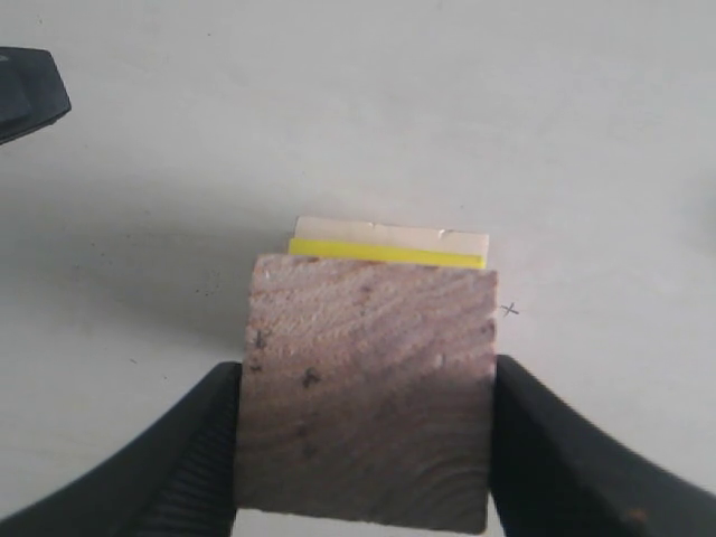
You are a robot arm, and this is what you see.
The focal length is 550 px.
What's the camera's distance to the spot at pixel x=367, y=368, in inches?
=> Close to 4.0 inches.
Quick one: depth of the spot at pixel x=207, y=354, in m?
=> Somewhere near 0.307 meters.
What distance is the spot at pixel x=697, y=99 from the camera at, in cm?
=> Looks like 29.6 centimeters.
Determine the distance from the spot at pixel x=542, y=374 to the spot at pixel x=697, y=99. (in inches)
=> 6.6 inches or so.
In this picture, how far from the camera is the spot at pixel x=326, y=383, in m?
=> It's roughly 0.103 meters from the lens.
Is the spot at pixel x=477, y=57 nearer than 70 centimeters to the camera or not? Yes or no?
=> Yes.
